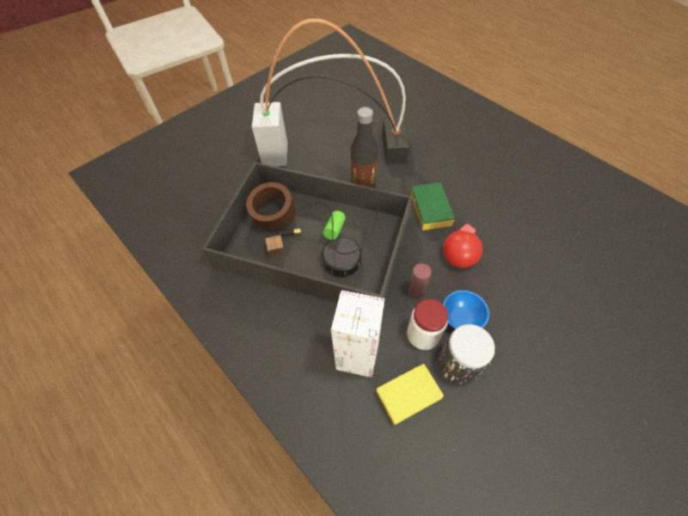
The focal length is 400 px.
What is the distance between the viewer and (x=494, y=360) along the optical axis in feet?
2.496

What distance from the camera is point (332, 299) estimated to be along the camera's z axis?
2.717 feet

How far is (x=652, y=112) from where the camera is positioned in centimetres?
216.6

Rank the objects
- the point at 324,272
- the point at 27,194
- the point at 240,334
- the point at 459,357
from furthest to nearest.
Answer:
the point at 27,194 > the point at 324,272 > the point at 240,334 > the point at 459,357

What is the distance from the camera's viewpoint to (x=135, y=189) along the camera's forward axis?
40.02 inches

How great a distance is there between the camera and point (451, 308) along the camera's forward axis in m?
0.812

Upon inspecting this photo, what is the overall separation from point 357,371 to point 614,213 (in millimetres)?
711

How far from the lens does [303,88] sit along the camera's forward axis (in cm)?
122.2

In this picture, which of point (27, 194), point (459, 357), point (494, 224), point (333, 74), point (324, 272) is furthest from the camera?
point (27, 194)

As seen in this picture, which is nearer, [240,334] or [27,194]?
[240,334]

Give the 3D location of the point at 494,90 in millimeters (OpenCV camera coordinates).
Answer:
(856, -955, 2297)

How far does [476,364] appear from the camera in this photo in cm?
65.1

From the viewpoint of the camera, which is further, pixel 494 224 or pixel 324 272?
pixel 494 224

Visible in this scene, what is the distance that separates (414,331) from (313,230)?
0.344 m

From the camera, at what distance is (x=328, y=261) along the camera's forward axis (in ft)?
2.765

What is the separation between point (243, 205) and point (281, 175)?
11.4 cm

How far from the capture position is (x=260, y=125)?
0.938m

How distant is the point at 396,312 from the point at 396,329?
0.037 metres

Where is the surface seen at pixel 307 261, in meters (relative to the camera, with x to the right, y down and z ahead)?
(-0.081, 0.007, 0.887)

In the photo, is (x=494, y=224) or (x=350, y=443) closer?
(x=350, y=443)

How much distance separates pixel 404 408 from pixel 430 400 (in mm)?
48

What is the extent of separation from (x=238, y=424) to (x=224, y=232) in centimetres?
79.5

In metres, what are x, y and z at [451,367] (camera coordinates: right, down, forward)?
(0.185, 0.188, 0.691)
